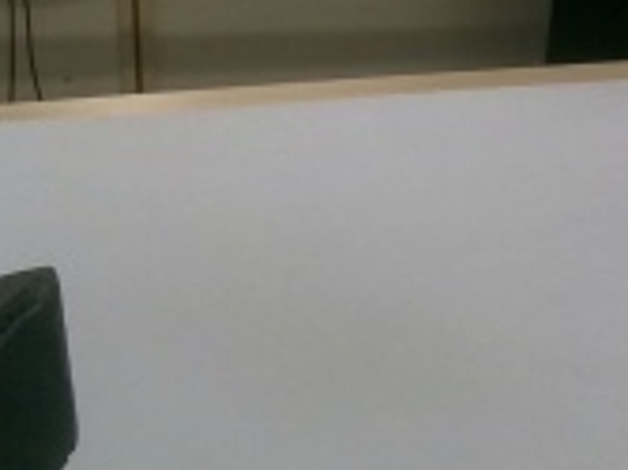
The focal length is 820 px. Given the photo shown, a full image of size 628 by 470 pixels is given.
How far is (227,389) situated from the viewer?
0.816ft

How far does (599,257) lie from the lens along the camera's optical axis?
33.4 cm

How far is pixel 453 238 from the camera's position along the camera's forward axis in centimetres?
34.1

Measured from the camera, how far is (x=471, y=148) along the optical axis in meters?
0.432

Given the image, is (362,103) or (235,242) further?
(362,103)

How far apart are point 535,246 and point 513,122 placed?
0.150 metres

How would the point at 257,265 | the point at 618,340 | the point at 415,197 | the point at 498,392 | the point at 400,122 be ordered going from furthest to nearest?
the point at 400,122 > the point at 415,197 > the point at 257,265 > the point at 618,340 > the point at 498,392

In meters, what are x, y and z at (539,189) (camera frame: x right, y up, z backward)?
(0.109, 0.022, -0.389)

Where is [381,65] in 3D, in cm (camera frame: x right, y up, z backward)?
(15.1, 37.0, -179.1)

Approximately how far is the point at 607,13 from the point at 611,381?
4.598 ft

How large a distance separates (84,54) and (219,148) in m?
1.182

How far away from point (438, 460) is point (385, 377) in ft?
0.127

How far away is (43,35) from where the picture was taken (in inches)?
57.27

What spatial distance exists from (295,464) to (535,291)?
5.15 inches

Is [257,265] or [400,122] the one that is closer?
[257,265]

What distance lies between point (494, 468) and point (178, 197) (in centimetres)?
19.5

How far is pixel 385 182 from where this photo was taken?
387 mm

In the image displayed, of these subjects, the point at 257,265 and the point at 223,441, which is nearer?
the point at 223,441

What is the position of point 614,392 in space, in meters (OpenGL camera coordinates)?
(0.096, -0.050, -0.252)

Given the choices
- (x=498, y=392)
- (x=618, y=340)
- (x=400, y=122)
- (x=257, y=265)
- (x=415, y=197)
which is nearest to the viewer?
(x=498, y=392)

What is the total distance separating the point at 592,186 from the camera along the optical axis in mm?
399

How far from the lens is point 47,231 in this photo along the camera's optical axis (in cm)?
33.0

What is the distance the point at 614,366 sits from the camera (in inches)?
10.42
